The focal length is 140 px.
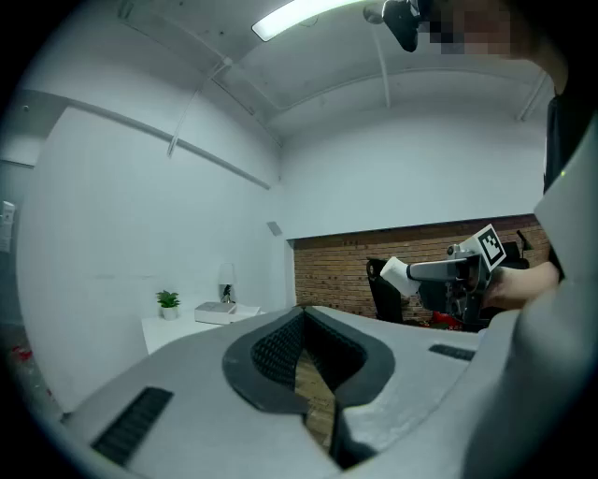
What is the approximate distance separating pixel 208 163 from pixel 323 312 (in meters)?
1.611

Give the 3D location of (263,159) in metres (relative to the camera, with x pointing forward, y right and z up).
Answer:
(1.771, -0.499, 1.095)

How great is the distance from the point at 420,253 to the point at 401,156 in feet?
3.630

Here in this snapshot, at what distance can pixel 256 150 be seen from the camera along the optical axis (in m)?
1.650

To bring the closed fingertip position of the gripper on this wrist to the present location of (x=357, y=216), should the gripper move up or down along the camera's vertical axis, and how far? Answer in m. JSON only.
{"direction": "up", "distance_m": 0.299}

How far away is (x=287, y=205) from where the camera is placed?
193.4cm

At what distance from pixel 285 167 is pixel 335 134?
0.890 meters

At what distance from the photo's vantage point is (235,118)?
1.338 meters

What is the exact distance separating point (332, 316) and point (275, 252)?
185.0cm

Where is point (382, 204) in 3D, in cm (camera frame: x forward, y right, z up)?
(137.1, 88.4, 36.9)

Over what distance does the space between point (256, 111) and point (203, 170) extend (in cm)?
129.1

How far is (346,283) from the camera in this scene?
5.306 feet

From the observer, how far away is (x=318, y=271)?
5.953 feet

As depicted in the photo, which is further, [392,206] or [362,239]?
[362,239]

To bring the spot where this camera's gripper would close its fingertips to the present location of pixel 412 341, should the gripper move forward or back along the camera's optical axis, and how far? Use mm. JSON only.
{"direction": "back", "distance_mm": 66}

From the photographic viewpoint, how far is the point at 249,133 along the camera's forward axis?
1.536 meters

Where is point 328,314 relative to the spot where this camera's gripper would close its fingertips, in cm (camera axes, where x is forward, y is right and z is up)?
(-1.8, 1.2, 0.0)

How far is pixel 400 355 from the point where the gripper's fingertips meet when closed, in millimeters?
78

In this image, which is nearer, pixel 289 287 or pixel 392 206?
pixel 392 206

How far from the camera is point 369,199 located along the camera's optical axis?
4.722 ft

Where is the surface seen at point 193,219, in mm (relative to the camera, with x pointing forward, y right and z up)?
(1036, -906, 166)

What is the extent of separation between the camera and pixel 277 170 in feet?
6.672

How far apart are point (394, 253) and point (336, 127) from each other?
1852mm

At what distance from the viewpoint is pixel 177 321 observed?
2.310 feet

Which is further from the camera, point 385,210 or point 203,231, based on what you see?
point 385,210
